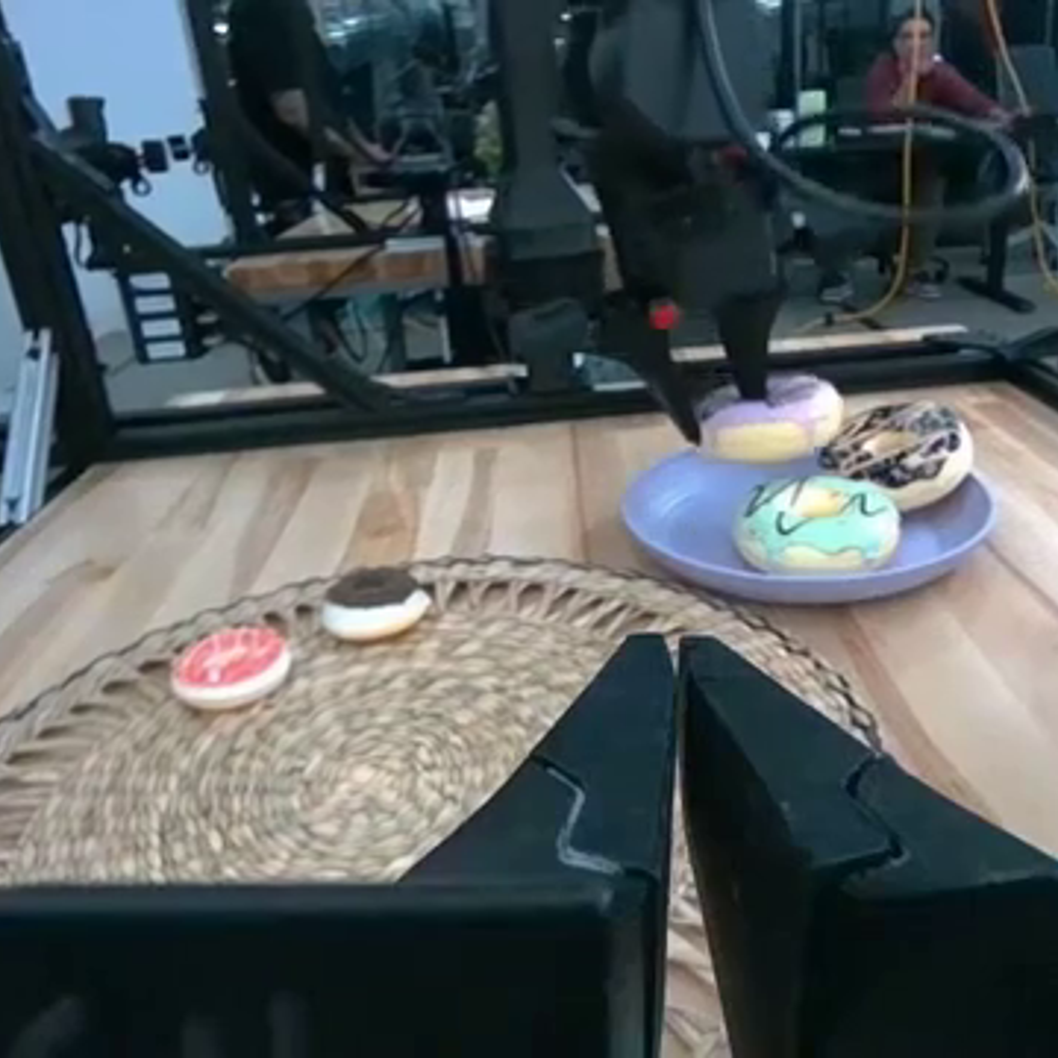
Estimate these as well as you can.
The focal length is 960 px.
Prompt: In this image, is the white-green donut near (821, 524) narrower than 3 centimetres?
Options: No | Yes
Response: No

Prompt: So how far away from us is the white-green donut near (821, 524) in this picture?
Options: 46.8 centimetres | 91.0 centimetres
Response: 46.8 centimetres

Prompt: At what distance from the camera does the lavender plate appear?
Options: 56.7 centimetres | 118.8 centimetres
Response: 56.7 centimetres

